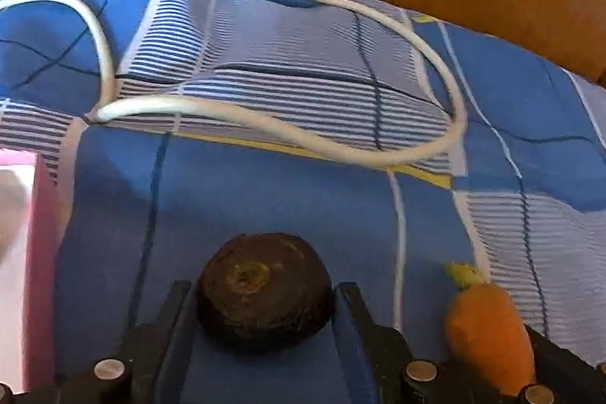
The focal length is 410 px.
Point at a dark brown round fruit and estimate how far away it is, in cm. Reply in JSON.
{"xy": [264, 292], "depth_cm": 11.2}
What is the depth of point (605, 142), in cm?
22.8
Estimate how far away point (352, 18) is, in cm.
23.4
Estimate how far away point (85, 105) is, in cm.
17.0
